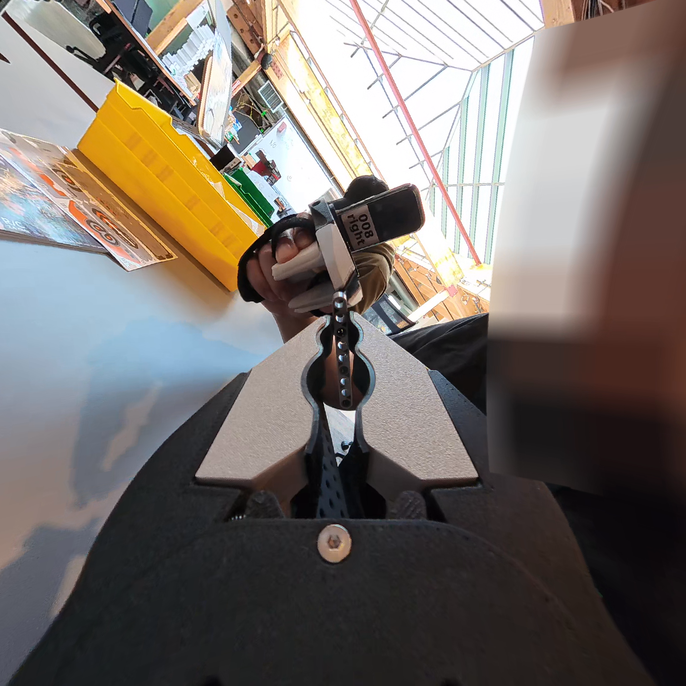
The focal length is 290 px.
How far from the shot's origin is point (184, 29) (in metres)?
4.656

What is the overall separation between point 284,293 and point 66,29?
650.1cm

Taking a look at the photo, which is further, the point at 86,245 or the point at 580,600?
the point at 86,245

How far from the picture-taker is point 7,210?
220mm

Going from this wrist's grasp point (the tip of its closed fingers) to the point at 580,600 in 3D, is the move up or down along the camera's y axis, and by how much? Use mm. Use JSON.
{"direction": "down", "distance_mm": 56}

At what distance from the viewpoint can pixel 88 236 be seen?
281 mm

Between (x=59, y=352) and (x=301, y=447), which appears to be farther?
(x=59, y=352)

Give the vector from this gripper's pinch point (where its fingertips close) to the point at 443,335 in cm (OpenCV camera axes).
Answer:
(15.0, 0.3, 27.5)

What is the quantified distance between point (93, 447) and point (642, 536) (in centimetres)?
38.1

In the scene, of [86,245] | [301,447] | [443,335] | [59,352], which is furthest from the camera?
[443,335]

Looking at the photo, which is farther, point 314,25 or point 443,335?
point 314,25

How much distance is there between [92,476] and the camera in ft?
0.512

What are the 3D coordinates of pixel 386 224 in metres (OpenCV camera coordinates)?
(0.044, -0.119, 0.290)

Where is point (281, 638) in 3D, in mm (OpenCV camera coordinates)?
(-9, 41, 40)

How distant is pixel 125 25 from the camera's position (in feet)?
9.167

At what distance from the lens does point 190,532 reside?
0.055 meters

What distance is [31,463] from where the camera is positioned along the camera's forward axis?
139 millimetres

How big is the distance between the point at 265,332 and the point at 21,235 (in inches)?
12.81

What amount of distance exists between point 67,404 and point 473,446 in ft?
0.712

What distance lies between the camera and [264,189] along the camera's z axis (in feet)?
5.527

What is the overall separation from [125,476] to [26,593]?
0.060 meters

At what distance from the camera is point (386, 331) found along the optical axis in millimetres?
1439

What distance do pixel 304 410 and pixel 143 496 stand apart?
4.0cm

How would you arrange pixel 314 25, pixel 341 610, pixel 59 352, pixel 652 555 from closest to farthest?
pixel 341 610, pixel 59 352, pixel 652 555, pixel 314 25

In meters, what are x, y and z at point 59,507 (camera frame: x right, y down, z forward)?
(-0.134, 0.078, 0.137)

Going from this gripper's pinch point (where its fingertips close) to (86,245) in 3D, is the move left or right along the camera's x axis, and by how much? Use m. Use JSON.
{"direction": "left", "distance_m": 0.239}

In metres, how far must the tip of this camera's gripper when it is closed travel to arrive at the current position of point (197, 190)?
0.400
